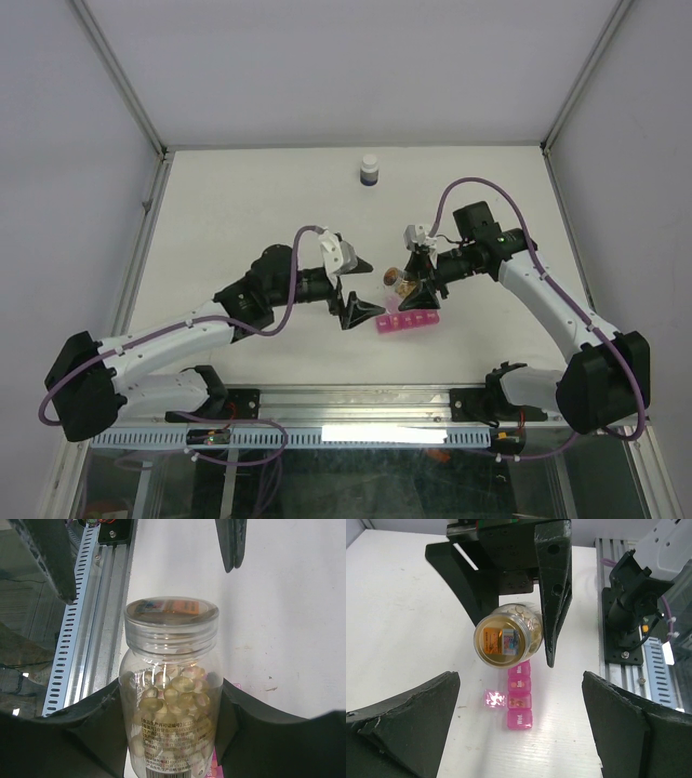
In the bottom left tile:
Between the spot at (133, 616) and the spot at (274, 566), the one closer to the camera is the spot at (133, 616).
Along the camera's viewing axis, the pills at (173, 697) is 8.3 centimeters out.
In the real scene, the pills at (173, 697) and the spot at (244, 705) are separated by 3.0 centimeters, point to point.
